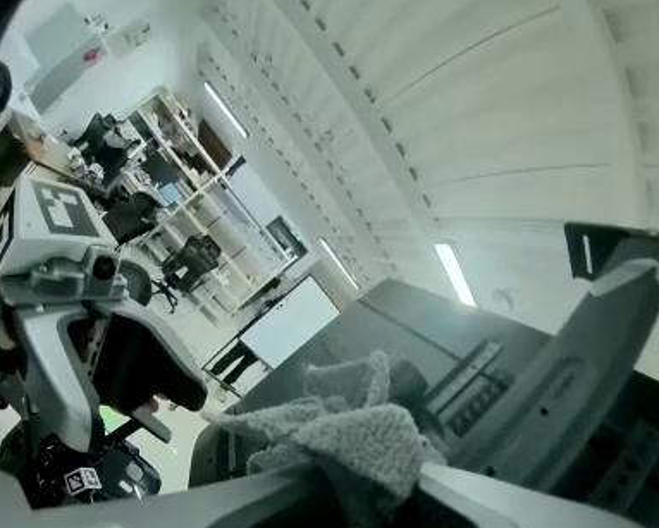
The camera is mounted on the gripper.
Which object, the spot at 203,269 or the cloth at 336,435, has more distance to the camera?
spot at 203,269
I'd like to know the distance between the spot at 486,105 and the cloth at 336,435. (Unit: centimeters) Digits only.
178.7
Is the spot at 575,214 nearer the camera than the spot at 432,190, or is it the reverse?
spot at 575,214
